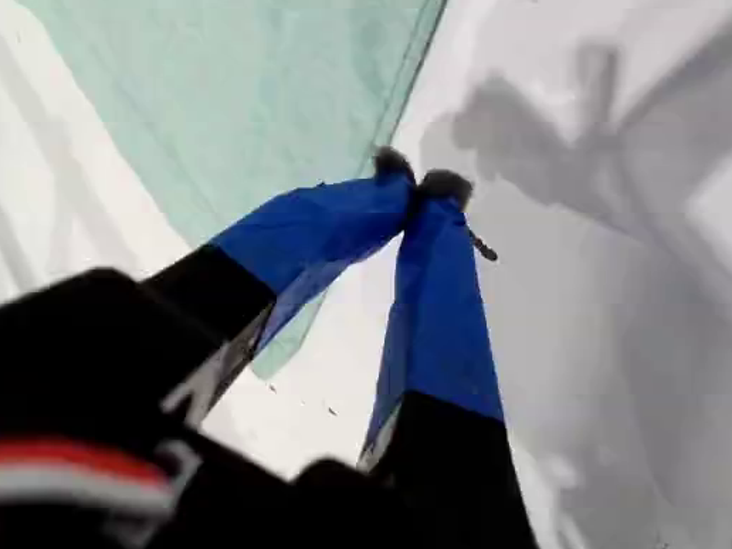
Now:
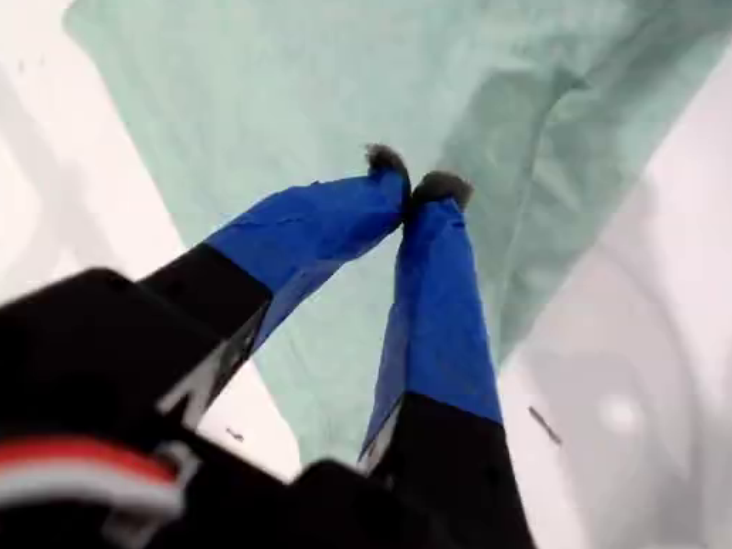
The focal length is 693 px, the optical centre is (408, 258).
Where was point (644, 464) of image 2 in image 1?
[577, 287]
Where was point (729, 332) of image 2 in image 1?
[614, 18]
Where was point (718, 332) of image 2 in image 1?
[600, 26]
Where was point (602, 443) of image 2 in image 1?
[520, 274]
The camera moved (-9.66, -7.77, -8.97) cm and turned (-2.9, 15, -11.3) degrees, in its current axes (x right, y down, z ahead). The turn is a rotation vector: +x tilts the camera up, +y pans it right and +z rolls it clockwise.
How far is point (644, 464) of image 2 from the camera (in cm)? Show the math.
Same point in image 1: (577, 287)
Lens distortion: small
Without the rotation = (577, 287) rotated by (2.9, -15, 11.3) degrees = (388, 266)
Disparity in x = 388 - 644 = -256 px
Pixels from centre = 388 - 408 = -20 px
Depth = (focal length * move right - pixels from centre * move ahead) / disparity = (693 * (-9.66) - (-20) * (-8.97)) / (-256) = (-6694.38 - 179.4) / (-256) = -6873.78 / (-256) = 26.9 cm
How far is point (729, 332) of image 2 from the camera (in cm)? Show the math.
Same point in image 1: (614, 18)
Lens distortion: small
Without the rotation = (614, 18) rotated by (2.9, -15, 11.3) degrees = (474, 18)
Disparity in y = 18 - 332 = -314 px
Pixels from centre = 18 - 258 = -240 px
Depth = (focal length * move down - pixels from centre * move ahead) / disparity = (693 * (-7.77) - (-240) * (-8.97)) / (-314) = (-5384.61 - 2152.8) / (-314) = -7537.41 / (-314) = 24.0 cm
